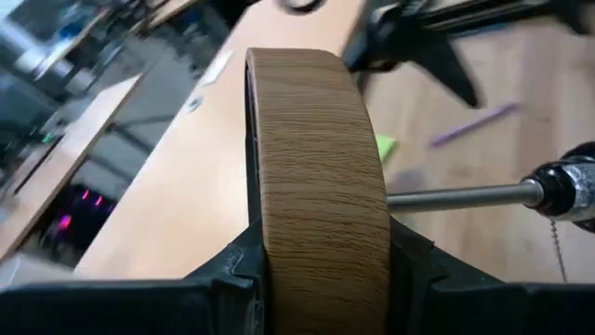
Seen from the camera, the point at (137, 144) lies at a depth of 238.8 cm.
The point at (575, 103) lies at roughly 38.7 cm from the camera.
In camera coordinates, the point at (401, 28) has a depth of 20.3 cm.
